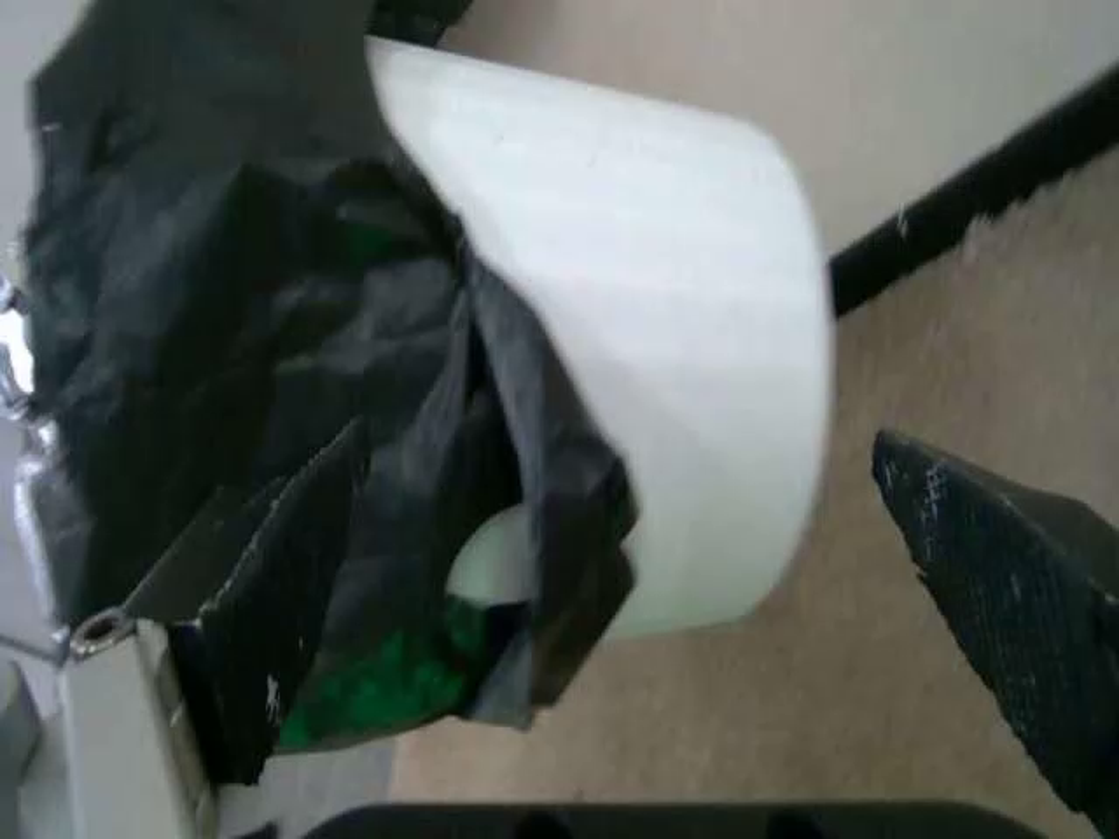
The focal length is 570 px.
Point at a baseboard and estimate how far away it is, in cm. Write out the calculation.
Pixel: (1077, 130)
Edge pixels: (964, 170), (993, 213)
Apparent size = √((993 - 964)² + (213 - 170)²) = 52 px
Actual size ≈ 4.2 cm
Distance from the camera = focal length · actual size / apparent size = 570 · 4.2 / 52 = 46.0 cm
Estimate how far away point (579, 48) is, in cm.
44.2
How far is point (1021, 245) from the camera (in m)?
0.462
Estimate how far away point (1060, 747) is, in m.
0.075
